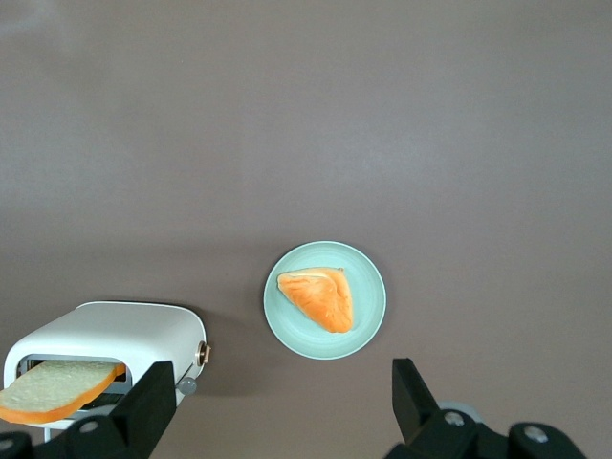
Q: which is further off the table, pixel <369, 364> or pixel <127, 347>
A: Pixel <127, 347>.
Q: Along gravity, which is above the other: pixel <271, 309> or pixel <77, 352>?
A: Pixel <77, 352>.
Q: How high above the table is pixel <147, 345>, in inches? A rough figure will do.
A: 6 inches.
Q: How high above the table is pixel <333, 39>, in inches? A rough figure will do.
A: 0 inches.
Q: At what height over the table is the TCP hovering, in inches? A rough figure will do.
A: 18 inches.
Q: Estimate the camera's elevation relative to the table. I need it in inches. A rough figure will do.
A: 24 inches.
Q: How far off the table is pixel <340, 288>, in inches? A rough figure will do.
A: 1 inch.
